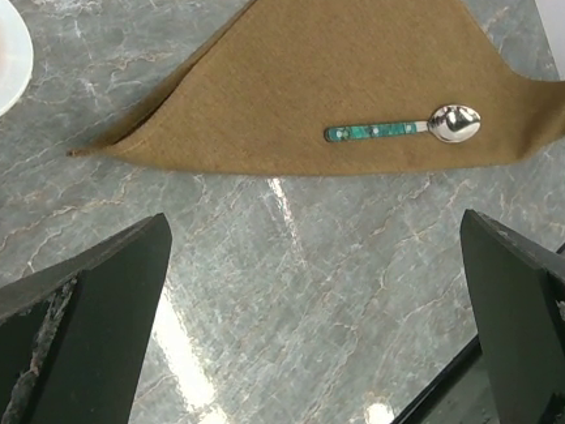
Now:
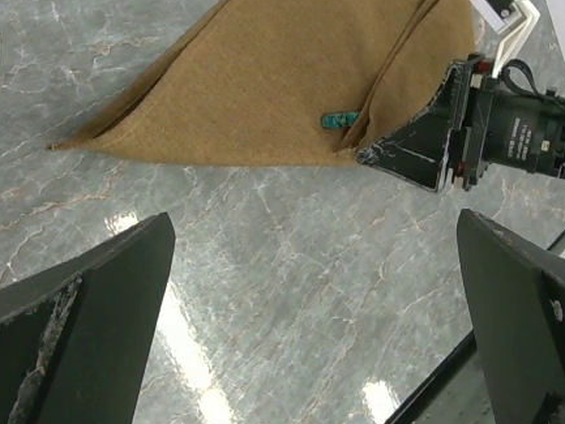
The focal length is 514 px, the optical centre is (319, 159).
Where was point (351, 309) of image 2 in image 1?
[353, 316]
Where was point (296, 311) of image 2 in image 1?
[300, 316]
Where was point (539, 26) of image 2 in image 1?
[535, 47]
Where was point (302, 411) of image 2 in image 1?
[304, 414]
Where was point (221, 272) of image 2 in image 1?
[227, 276]
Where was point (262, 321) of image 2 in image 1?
[267, 325]
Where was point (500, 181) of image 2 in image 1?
[498, 196]
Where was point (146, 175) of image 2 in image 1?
[158, 182]
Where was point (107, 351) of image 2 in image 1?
on the gripper
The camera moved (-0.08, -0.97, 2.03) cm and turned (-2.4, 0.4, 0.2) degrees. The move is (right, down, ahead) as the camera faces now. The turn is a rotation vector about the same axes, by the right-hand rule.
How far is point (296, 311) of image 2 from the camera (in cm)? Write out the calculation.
Same point in image 1: (300, 316)
Lens distortion: small
Without the rotation = (300, 316) rotated by (2.4, -0.4, -0.2) degrees = (297, 293)
Shift in y = 293 − 311 = -18 px
Pixels from centre = 293 − 159 = 134 px
Depth = (focal length × move down − pixels from centre × move ahead) ÷ shift = (514 × (-0.97) − 134 × 2.03) ÷ (-18) = (-498.58 − 272.02) ÷ (-18) = -770.6 ÷ (-18) = 42.8 cm
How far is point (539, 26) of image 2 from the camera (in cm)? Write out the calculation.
Same point in image 1: (535, 47)
Lens distortion: small
Without the rotation = (535, 47) rotated by (2.4, -0.4, -0.2) degrees = (533, 24)
Shift in x = 533 − 539 = -6 px, too small to triangulate
Depth ≈ 72.0 cm
